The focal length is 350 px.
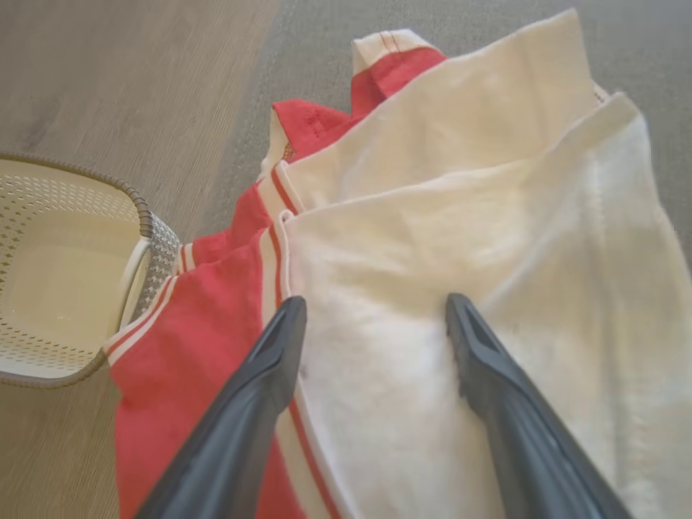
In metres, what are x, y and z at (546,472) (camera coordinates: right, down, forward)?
(0.034, 0.036, 0.055)

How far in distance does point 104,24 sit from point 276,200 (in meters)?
0.733

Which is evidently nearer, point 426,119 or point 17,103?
point 426,119

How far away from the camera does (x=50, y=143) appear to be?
0.577 meters

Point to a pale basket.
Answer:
(161,246)

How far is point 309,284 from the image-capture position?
4.49 inches

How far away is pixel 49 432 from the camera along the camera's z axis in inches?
18.54

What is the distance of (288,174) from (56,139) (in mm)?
639

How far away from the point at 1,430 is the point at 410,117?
2.208 ft

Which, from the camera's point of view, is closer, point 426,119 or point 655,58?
point 426,119

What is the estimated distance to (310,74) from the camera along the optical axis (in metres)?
0.195

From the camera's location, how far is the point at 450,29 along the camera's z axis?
18.4 cm

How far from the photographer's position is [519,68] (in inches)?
4.43

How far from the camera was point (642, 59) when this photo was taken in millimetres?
171

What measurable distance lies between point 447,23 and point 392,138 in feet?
0.363

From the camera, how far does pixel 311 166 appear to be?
0.435ft

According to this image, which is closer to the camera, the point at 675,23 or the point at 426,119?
the point at 426,119

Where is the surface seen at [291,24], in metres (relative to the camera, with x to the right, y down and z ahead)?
(-0.030, -0.132, 0.204)
